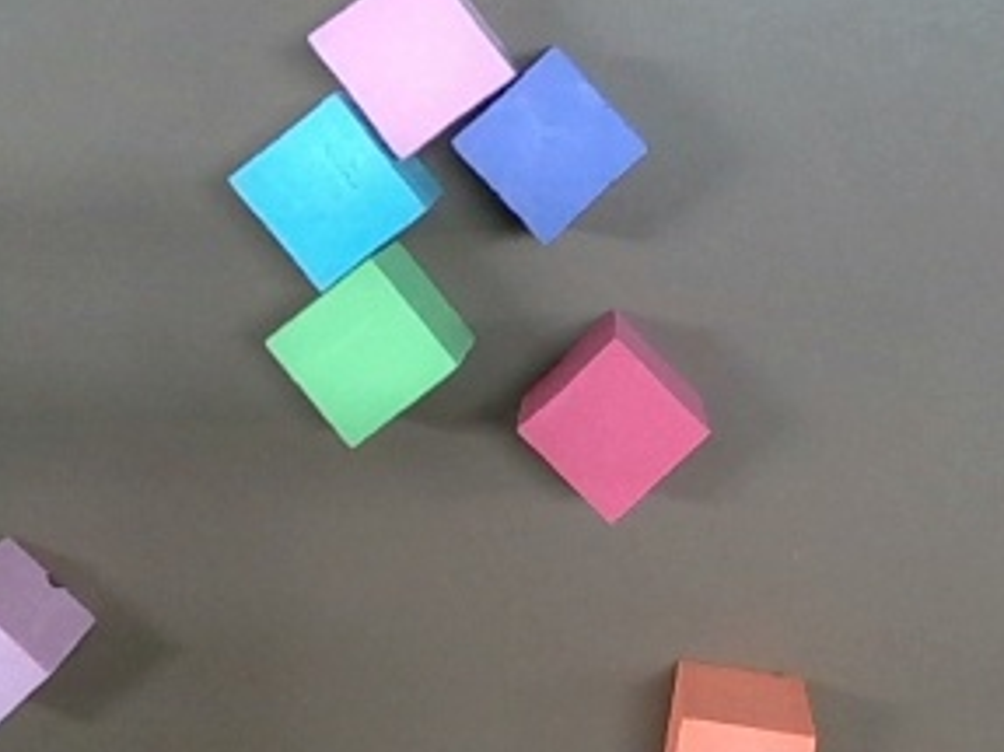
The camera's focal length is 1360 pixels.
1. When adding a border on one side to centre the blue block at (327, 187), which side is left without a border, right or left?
right
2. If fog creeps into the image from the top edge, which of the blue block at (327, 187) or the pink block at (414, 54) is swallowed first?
the pink block
